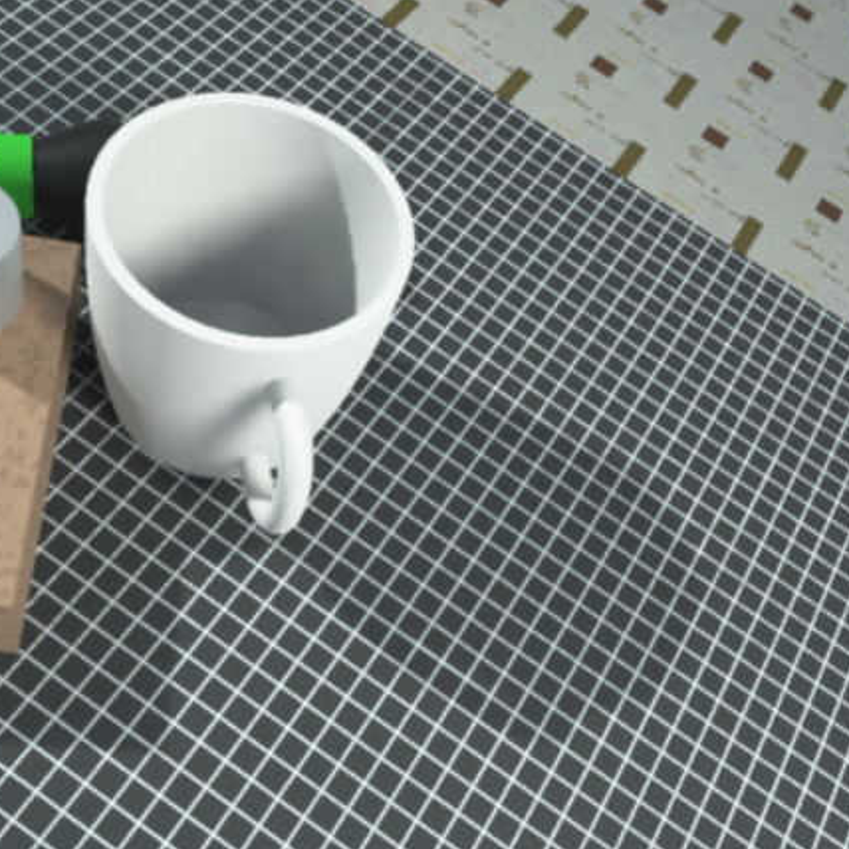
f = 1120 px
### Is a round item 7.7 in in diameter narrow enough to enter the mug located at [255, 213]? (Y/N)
N

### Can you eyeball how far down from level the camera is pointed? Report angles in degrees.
About 56°

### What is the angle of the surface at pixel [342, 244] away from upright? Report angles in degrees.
About 4°

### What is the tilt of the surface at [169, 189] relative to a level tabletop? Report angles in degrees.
About 87°

